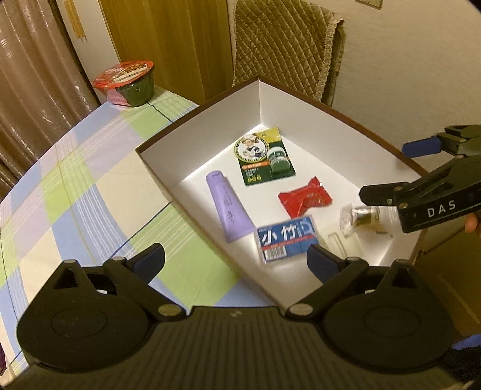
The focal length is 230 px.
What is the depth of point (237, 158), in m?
0.401
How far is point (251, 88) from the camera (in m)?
0.363
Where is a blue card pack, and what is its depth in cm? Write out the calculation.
Position in the image: (286, 240)
Edge pixels: (282, 221), (291, 257)
Size in the image = √((291 − 282)² + (257 − 221)²) = 37 px
True size ≈ 4.9 cm
Depth = focal length × true size / size in the image = 230 × 4.9 / 37 = 30.5 cm
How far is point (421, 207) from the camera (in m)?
0.105
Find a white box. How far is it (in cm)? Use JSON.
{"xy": [210, 129], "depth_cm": 35.9}
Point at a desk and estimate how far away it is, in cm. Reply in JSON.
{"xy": [75, 186], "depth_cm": 40.8}
